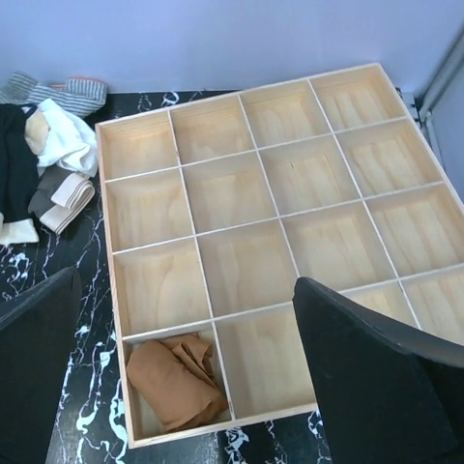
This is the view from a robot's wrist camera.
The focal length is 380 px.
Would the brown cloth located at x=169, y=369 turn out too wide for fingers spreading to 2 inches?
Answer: yep
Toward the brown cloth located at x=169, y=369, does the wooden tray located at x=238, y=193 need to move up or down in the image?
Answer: down
